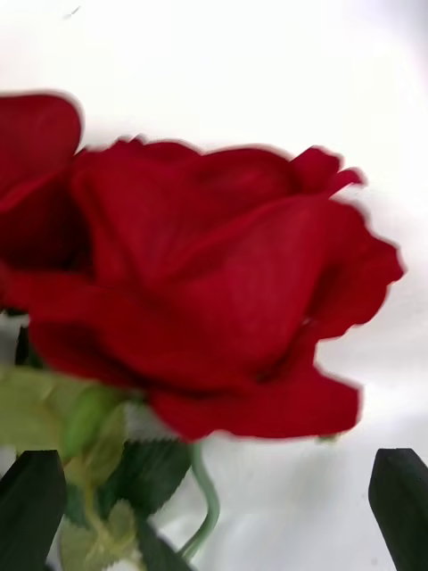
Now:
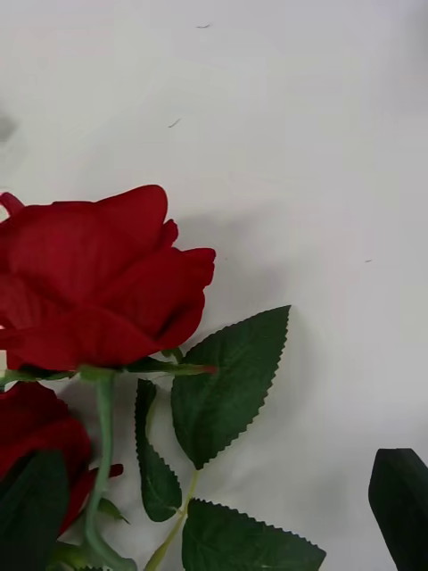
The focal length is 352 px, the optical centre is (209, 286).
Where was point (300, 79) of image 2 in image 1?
out of view
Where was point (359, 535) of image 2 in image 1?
[221, 499]
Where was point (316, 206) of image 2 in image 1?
[225, 148]
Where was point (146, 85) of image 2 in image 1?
out of view
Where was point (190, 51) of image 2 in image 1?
out of view
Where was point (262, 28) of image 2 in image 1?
out of view
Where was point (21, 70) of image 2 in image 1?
out of view
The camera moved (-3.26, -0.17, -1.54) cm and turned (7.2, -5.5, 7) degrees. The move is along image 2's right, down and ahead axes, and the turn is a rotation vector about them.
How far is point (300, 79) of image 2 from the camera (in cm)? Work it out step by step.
Match in image 1: out of view, so can't triangulate
Estimated depth: about 15.2 cm
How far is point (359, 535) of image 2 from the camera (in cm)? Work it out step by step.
Match in image 1: (221, 499)
Lens distortion: small
With the camera's turn undone = (221, 499) rotated by (-7.2, 5.5, -7) degrees = (289, 562)
Disparity in x = 289 - 359 = -70 px
Pixels from centre = 289 - 209 = 80 px
Depth = (focal length * move right - pixels from centre * move ahead) / disparity = (352 * (-3.26) - 80 * (-1.54)) / (-70) = (-1147.52 - (-123.2)) / (-70) = -1024.32 / (-70) = 14.6 cm
